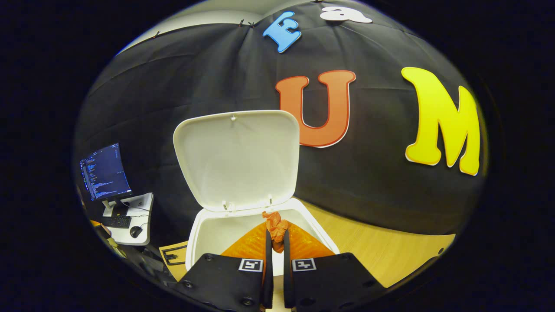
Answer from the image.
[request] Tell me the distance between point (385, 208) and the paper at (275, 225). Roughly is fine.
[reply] 0.46 meters
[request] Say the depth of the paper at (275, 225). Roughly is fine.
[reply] 0.12 meters
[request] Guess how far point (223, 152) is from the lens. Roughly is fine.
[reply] 0.19 meters
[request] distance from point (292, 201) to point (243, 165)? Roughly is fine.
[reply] 0.14 meters
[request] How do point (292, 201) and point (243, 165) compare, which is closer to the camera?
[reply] point (243, 165)
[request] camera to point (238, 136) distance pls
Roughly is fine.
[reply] 0.19 meters
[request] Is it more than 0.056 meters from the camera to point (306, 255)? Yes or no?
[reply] yes
